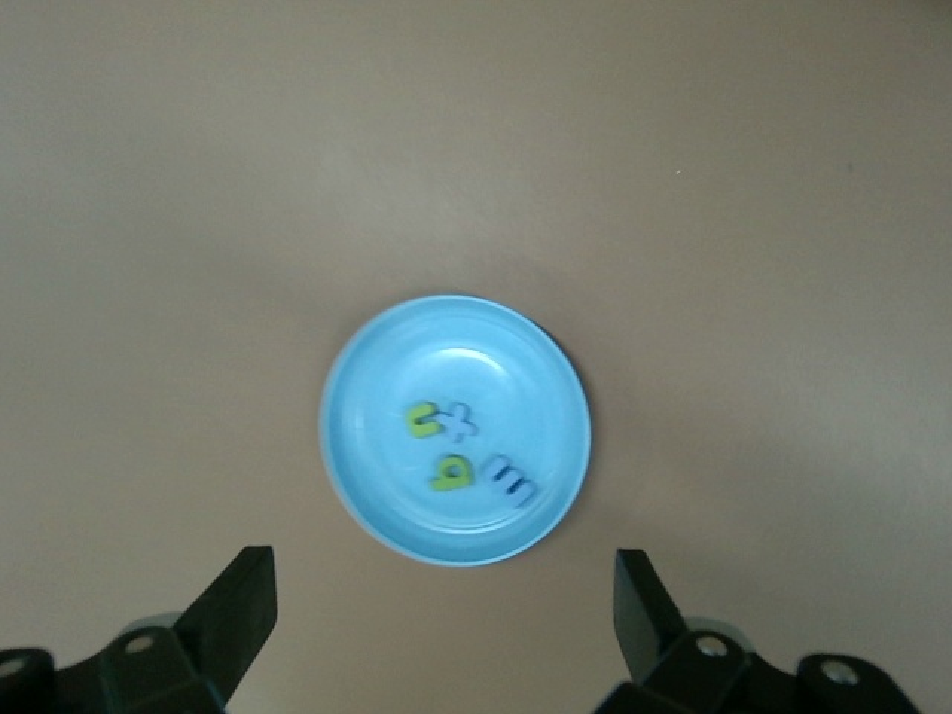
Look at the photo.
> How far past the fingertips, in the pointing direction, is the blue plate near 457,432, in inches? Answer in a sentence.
The blue plate near 457,432 lies ahead of the gripper tips, along the gripper axis, by 10.7 inches.
